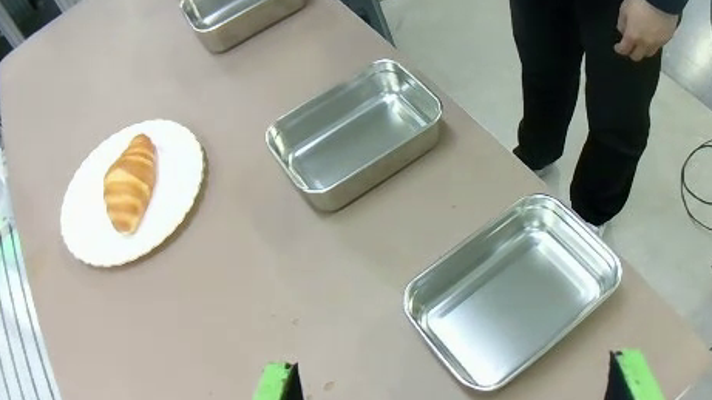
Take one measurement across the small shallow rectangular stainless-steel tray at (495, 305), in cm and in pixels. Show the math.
Actual size: about 13.1 cm
Edge pixels: (473, 237), (555, 343)
Size in the image = sqrt((555 - 473)^2 + (343 - 237)^2) = 134 px
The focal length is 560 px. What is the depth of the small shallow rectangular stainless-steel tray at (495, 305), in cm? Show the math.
Distance = focal length * actual size / size in the image = 560 * 13.1 / 134 = 54.7 cm
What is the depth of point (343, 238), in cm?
60.0
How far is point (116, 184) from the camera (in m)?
0.620
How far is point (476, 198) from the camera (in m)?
0.610
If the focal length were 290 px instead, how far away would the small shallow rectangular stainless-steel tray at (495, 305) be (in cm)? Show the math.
Distance = focal length * actual size / size in the image = 290 * 13.1 / 134 = 28.4 cm
